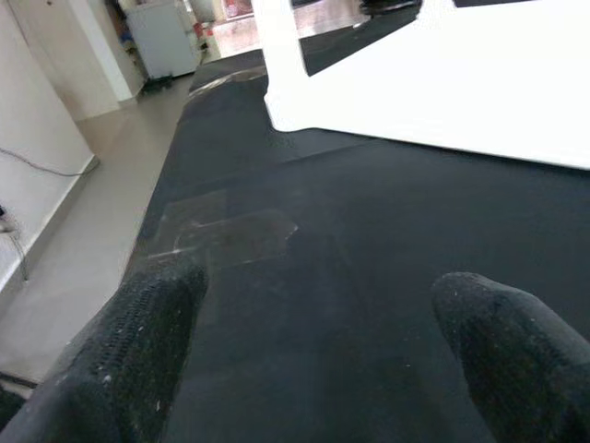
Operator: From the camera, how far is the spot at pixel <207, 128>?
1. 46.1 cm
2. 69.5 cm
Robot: 1.
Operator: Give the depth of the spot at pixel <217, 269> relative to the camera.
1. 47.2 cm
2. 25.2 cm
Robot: 2.
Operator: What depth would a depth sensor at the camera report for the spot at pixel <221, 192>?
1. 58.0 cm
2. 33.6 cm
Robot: 2.
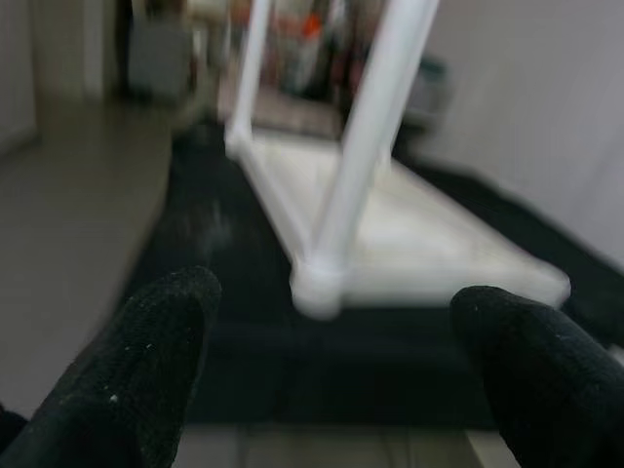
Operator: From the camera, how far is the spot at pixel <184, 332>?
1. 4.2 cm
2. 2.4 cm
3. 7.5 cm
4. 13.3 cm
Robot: 3.
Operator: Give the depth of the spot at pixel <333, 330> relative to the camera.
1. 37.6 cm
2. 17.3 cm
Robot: 1.
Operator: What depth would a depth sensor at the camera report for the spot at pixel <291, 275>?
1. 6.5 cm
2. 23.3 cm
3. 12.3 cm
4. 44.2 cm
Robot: 4.
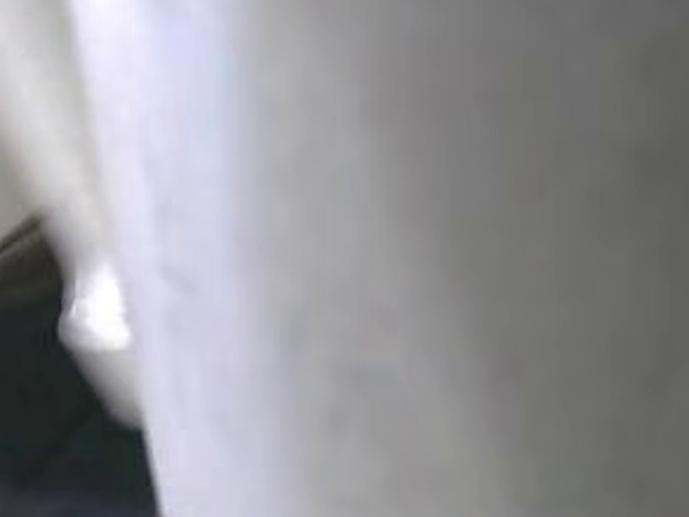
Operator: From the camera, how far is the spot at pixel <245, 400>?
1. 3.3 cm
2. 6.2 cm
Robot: 2.
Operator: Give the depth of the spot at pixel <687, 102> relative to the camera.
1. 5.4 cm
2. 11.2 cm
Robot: 1.
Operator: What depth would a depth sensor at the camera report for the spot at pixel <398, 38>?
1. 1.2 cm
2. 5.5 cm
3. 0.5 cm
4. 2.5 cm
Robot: 2.
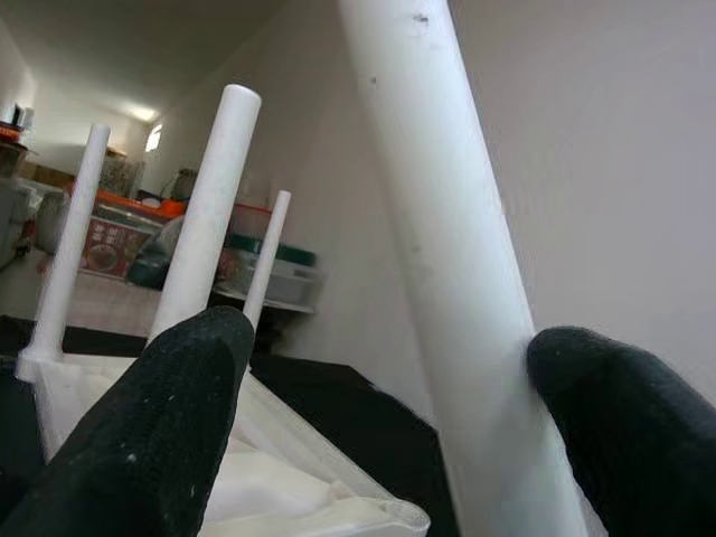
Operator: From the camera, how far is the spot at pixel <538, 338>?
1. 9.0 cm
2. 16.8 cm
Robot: 1.
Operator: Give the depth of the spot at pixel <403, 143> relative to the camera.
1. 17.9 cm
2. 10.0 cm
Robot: 2.
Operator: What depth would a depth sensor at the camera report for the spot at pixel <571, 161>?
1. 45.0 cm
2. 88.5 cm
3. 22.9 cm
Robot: 2.
